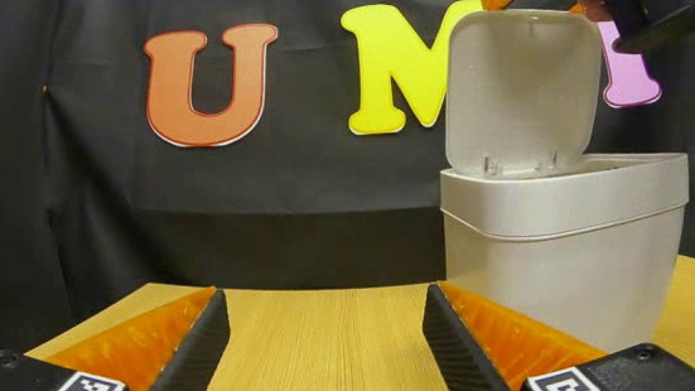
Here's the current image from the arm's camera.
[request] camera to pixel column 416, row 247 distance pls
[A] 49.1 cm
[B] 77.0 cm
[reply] B
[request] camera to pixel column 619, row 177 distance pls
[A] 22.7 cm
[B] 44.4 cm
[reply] A
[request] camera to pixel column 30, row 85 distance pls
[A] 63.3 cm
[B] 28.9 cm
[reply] A
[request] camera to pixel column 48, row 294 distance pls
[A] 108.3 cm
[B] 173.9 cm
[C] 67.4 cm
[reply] C
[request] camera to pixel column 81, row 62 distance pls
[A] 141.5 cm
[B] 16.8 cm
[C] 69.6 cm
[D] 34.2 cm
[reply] C
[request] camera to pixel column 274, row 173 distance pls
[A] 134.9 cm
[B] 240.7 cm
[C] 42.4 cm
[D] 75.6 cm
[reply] D
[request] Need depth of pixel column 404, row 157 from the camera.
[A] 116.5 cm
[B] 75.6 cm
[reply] B
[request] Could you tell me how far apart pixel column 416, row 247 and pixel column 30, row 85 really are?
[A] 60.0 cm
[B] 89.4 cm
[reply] B
